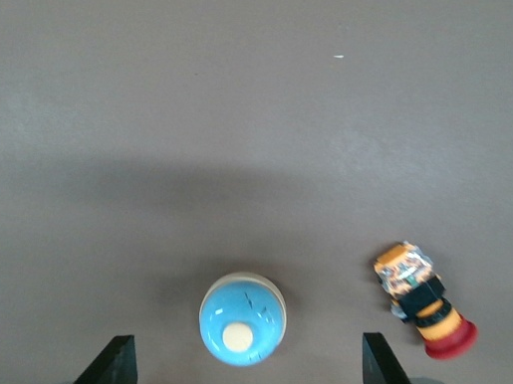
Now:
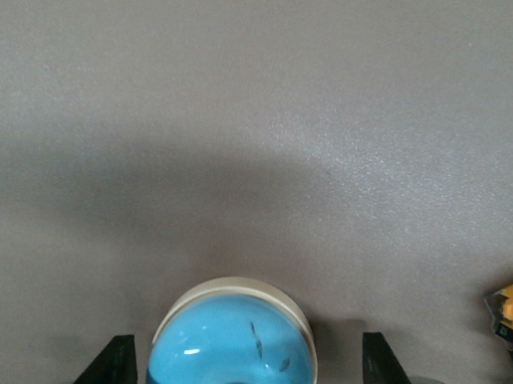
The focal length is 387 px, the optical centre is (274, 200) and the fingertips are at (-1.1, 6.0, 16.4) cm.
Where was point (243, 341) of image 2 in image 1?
[243, 303]
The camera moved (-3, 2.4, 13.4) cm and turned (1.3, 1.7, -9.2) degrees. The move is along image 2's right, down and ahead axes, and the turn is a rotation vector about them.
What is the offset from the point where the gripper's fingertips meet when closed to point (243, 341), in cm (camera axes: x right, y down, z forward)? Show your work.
Match in image 1: (243, 303)
Lens distortion: small, but the parallax is too slight for a reliable depth
Depth by eye ≈ 12.1 cm
Right of the camera = (x - centre x) · depth / focal length = (243 - 274) · 12.1 / 387 = -1.0 cm
Down from the camera = (y - centre y) · depth / focal length = (341 - 200) · 12.1 / 387 = 4.4 cm
Offset = (right, down, depth) - fingertips = (-1.0, 4.4, 12.1) - (-1.1, 6.0, 16.4) = (0.1, -1.6, -4.3) cm
Would the fingertips close on that exact spot? no
